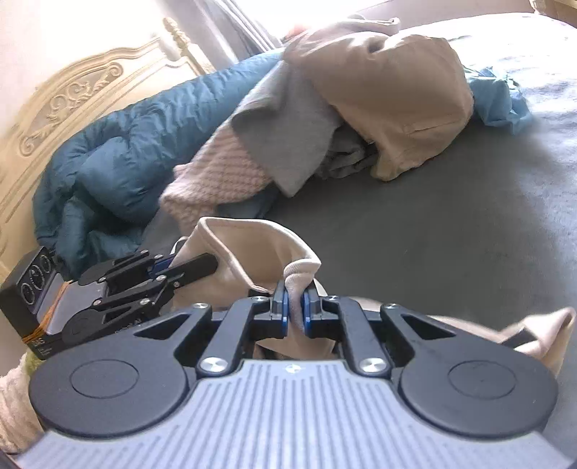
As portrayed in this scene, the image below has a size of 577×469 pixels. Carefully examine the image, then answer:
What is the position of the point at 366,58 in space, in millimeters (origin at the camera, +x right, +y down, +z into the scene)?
(81, -188, 254)

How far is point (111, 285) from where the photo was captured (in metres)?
0.199

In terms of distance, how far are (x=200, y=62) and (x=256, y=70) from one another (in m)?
0.779

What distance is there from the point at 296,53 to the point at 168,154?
0.674m

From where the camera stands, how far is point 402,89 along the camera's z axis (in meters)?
0.270

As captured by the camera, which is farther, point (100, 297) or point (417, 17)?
point (417, 17)

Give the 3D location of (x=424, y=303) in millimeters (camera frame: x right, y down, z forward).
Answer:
(120, 71, 221)

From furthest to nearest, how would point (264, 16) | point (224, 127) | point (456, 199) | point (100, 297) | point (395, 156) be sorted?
1. point (264, 16)
2. point (224, 127)
3. point (395, 156)
4. point (456, 199)
5. point (100, 297)

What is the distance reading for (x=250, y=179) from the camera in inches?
15.94

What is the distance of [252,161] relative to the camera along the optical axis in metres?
0.398

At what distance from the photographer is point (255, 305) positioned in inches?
3.80

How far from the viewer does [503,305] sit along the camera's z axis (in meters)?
0.173

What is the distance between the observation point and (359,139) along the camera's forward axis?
362 millimetres

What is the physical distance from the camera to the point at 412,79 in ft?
0.846

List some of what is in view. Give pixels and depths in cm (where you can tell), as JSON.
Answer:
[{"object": "teal duvet", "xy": [126, 152], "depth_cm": 76.0}, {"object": "tan jacket", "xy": [396, 94], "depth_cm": 27.9}, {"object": "bed", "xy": [432, 217], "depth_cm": 27.6}, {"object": "headboard", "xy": [71, 97]}]

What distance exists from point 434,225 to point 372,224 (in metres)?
0.078

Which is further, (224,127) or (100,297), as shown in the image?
(224,127)

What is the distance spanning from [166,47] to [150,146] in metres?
1.134
